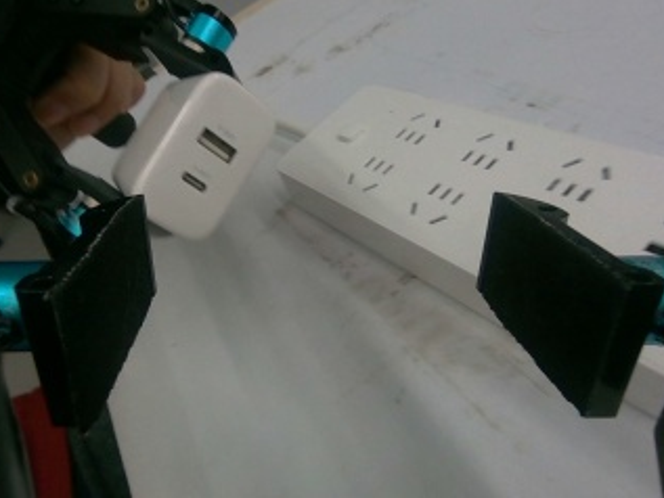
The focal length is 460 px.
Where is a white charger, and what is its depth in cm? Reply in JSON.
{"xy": [202, 137], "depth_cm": 14.4}
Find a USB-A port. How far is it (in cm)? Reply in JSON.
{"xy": [195, 183], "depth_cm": 14.7}
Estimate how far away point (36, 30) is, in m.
0.171
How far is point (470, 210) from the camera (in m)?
0.198
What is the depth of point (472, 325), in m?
0.196
